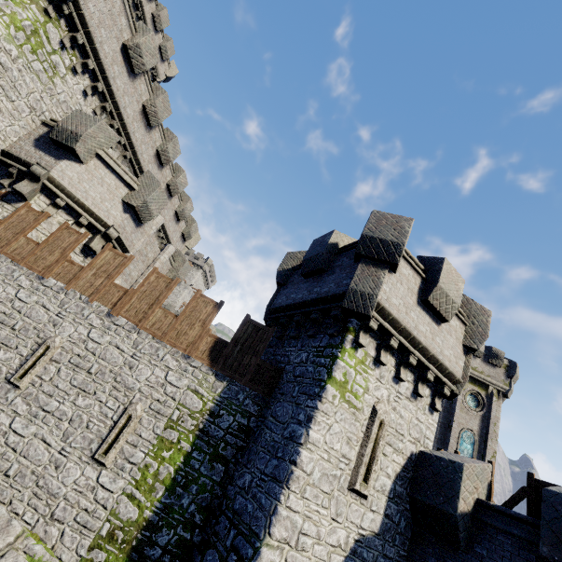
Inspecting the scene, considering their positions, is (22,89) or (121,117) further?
(121,117)

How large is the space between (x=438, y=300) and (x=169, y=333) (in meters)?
9.02

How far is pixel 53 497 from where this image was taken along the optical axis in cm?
775

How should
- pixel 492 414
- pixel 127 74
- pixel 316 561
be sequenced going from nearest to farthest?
pixel 316 561 → pixel 127 74 → pixel 492 414

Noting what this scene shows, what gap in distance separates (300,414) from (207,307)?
4.96 meters

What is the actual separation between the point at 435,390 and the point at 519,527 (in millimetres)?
3831

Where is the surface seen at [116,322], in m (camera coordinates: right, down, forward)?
(-5.53, 1.40, 10.10)

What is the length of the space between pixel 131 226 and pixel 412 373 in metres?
14.1

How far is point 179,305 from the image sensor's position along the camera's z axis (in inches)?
2622

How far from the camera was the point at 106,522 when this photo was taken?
761 centimetres

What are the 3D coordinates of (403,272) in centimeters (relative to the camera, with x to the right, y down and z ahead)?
(396, -26, 962)

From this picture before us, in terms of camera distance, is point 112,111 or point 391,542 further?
point 112,111

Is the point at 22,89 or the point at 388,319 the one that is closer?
the point at 388,319

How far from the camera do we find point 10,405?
8630mm

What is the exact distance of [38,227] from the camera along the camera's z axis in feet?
40.7

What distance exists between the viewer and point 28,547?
7148mm

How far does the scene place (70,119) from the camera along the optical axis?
12.9 m

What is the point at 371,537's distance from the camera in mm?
7577

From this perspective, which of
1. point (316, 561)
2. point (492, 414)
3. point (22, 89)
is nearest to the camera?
point (316, 561)

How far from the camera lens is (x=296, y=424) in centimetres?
769

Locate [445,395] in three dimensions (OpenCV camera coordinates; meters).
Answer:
(5.55, 3.86, 9.91)

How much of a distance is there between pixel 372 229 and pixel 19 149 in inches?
579

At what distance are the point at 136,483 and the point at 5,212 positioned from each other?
11.3 metres
